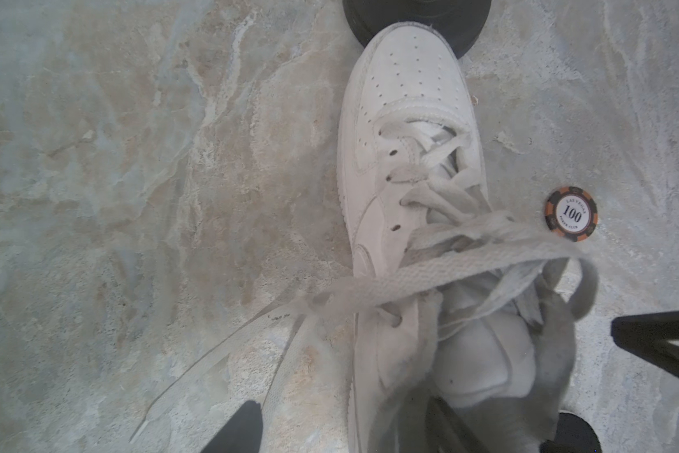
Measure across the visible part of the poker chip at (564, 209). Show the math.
Real size ≈ 4.1 cm
Edges: (546, 201), (597, 223)
Size in the image = sqrt((597 - 546)^2 + (223 - 201)^2) = 56 px
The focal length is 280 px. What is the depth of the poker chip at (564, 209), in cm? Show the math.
Depth = focal length * real size / size in the image = 280 * 4.1 / 56 = 20.5 cm
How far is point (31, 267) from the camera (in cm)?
17.5
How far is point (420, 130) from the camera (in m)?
0.150
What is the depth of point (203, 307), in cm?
18.1
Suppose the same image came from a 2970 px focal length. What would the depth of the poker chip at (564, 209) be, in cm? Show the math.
Depth = focal length * real size / size in the image = 2970 * 4.1 / 56 = 217.4 cm
